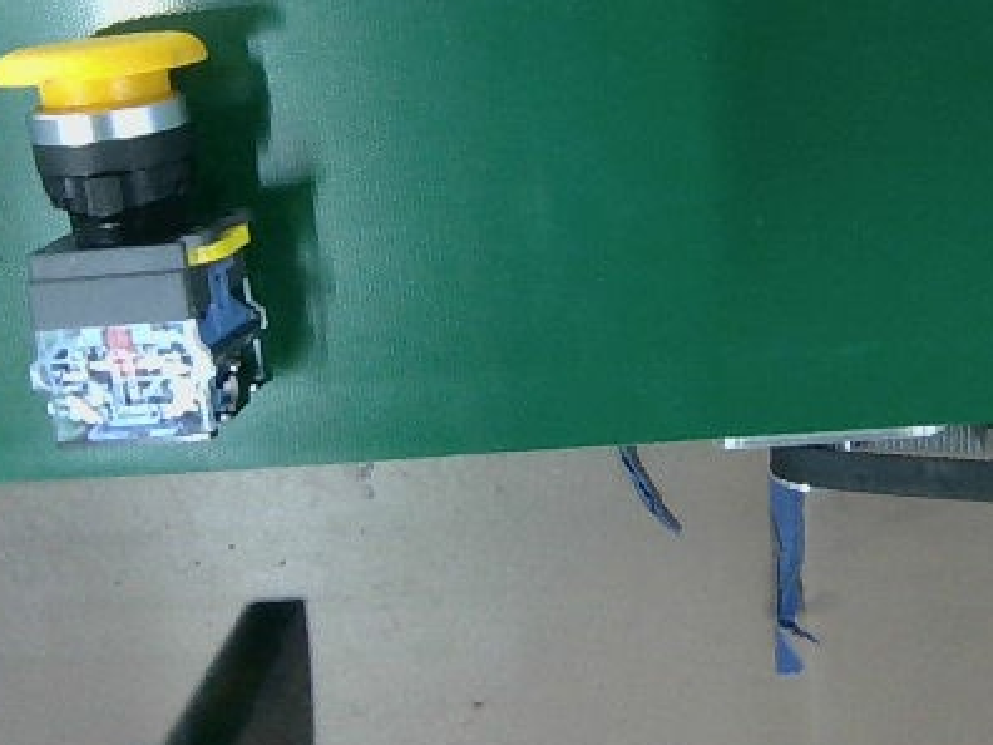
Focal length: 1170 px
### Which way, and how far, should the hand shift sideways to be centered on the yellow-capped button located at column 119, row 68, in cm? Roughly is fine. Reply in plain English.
The lateral move that lines the hand up with the yellow-capped button located at column 119, row 68 is 10 cm to the left.

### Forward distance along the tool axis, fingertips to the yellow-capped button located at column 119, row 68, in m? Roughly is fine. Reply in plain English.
The along-axis distance from the fingertips to the yellow-capped button located at column 119, row 68 works out to 0.07 m.

